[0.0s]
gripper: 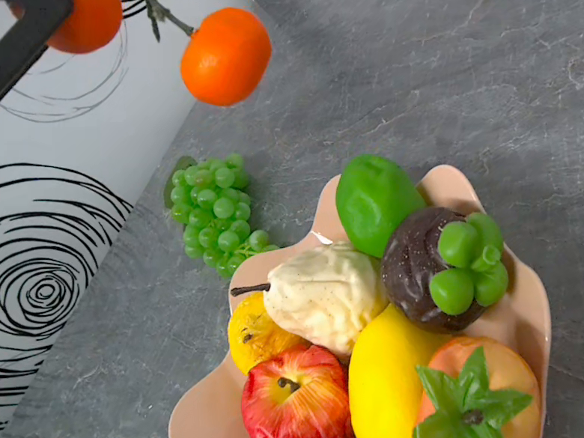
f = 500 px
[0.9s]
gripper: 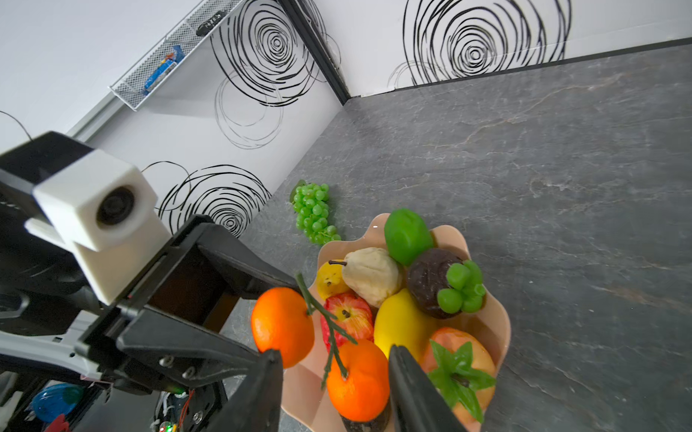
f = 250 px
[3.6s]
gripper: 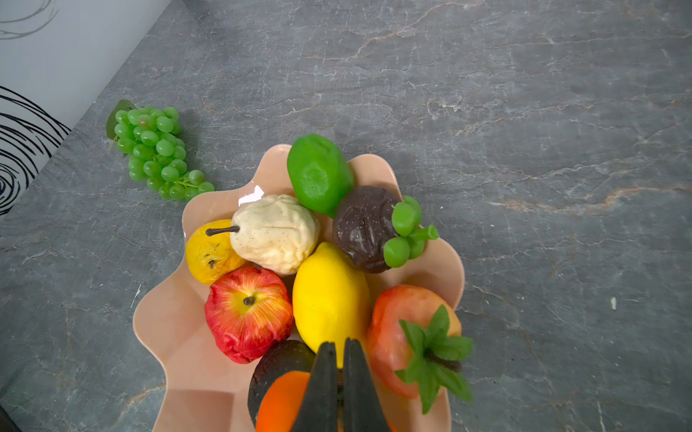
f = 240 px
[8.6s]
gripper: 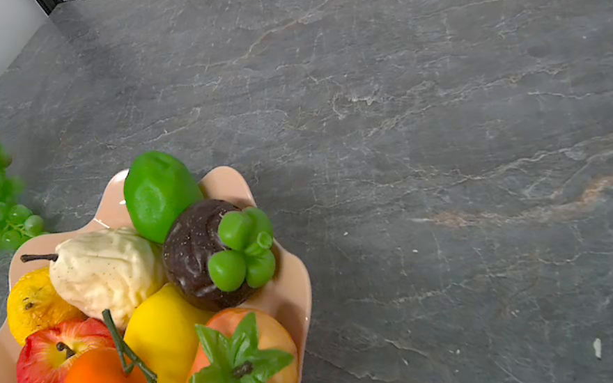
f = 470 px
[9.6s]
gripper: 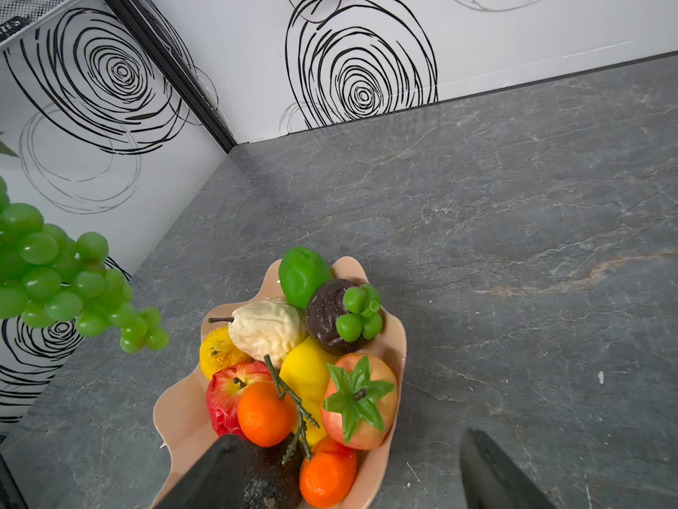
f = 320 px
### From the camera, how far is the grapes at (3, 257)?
18.0 centimeters

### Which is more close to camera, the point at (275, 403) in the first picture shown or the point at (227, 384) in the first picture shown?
the point at (275, 403) in the first picture shown

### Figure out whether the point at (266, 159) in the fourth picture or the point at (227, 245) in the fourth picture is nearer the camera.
the point at (227, 245) in the fourth picture

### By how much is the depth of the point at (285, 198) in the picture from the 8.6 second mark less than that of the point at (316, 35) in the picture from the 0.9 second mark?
38.4 centimeters

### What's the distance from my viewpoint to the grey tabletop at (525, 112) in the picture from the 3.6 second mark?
26.8 centimeters

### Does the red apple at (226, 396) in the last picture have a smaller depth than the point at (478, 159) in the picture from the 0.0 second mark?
yes

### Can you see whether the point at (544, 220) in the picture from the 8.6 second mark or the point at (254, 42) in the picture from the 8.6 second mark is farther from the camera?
the point at (254, 42) in the picture from the 8.6 second mark

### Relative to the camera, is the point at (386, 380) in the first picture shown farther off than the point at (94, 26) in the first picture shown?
yes

